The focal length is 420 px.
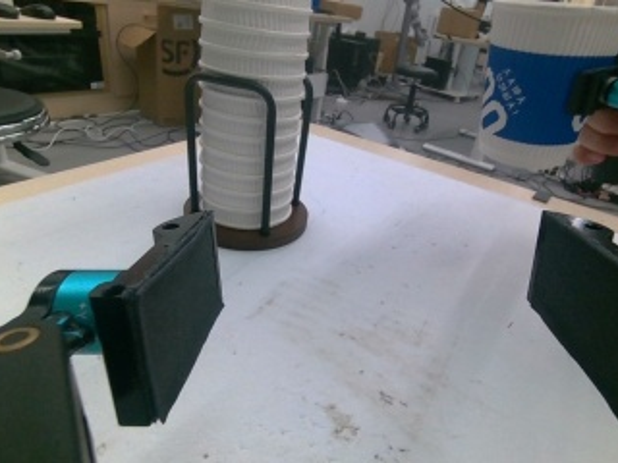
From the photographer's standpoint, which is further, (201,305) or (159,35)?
(159,35)

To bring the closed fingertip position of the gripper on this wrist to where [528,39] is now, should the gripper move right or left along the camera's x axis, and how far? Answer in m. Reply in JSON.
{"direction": "right", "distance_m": 0.106}

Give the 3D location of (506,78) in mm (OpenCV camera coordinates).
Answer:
(118, -92, 242)

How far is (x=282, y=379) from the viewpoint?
0.759ft

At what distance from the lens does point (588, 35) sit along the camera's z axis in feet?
0.707

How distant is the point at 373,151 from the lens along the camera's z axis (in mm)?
651

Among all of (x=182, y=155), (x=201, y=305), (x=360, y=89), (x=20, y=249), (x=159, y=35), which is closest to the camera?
(x=201, y=305)

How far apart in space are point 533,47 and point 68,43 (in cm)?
271.7

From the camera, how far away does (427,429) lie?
0.695 feet

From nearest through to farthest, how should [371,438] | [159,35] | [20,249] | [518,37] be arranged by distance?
[371,438], [518,37], [20,249], [159,35]

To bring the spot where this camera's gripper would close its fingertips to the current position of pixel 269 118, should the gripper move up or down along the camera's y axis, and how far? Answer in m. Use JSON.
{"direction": "up", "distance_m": 0.086}

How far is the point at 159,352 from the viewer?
0.248ft

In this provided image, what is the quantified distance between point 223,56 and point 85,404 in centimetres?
22.0

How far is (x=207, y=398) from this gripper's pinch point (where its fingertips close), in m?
0.147

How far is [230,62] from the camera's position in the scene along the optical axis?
0.930 feet

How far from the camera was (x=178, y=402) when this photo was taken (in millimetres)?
213

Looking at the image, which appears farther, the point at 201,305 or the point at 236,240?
the point at 236,240

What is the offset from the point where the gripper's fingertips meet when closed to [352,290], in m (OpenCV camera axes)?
(0.015, 0.036, 0.196)

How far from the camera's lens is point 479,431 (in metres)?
0.213

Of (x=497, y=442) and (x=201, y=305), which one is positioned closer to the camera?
(x=201, y=305)

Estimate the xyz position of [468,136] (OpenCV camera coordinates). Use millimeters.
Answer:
(1269, -761, 3248)

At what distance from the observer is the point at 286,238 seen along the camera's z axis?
35.0 centimetres

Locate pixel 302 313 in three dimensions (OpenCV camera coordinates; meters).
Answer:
(-0.004, 0.055, 0.280)

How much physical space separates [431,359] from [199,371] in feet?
0.450

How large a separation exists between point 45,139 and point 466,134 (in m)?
2.827

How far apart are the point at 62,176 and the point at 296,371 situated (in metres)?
0.325

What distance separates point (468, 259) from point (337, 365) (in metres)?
0.183
